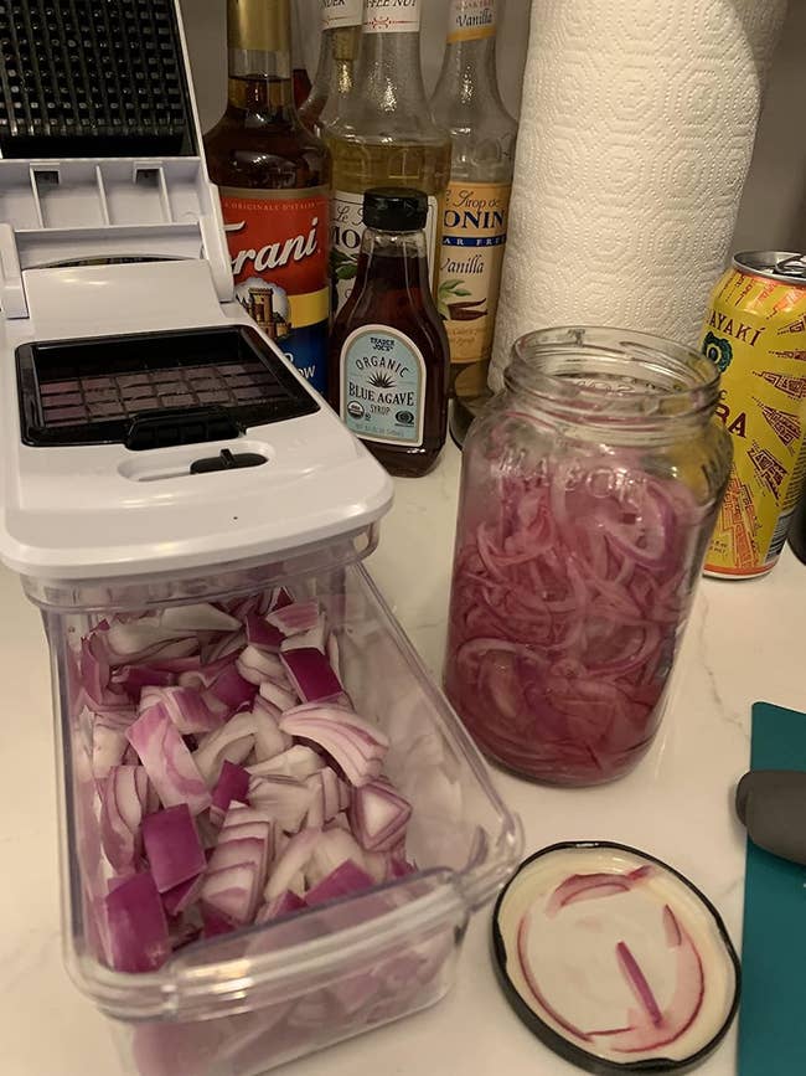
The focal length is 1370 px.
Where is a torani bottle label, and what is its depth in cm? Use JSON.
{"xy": [283, 269], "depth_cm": 74.5}
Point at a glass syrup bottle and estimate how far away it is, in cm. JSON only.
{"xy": [393, 339], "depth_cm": 73.6}
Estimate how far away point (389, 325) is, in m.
0.74
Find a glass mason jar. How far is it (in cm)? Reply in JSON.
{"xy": [583, 547], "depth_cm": 53.4}
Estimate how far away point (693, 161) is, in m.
0.70
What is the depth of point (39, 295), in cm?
61.0
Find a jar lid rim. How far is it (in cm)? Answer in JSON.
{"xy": [614, 387], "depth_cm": 56.0}
